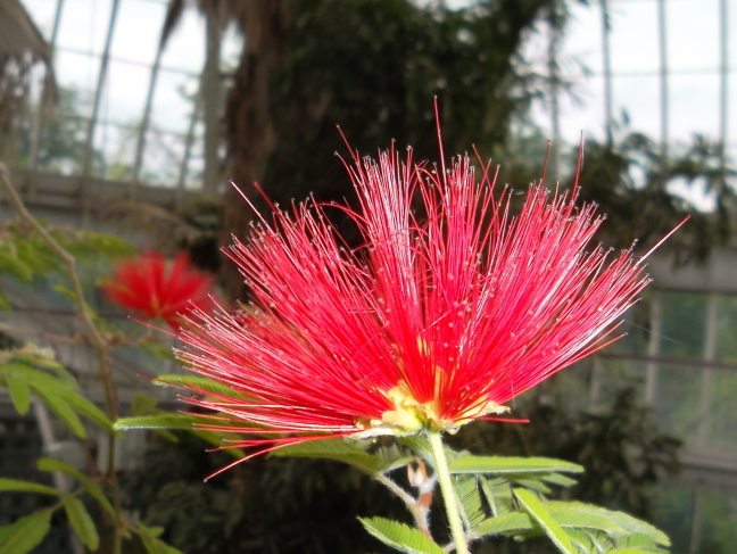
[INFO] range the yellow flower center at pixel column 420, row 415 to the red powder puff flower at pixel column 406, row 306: 0.014 metres.
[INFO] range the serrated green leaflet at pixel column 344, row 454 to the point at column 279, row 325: 0.022 metres.
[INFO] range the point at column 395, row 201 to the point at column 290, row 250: 0.015 metres.
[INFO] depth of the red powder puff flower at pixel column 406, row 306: 0.122 metres.
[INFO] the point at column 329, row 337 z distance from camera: 0.123 metres.
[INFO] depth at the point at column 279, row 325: 0.127 metres.
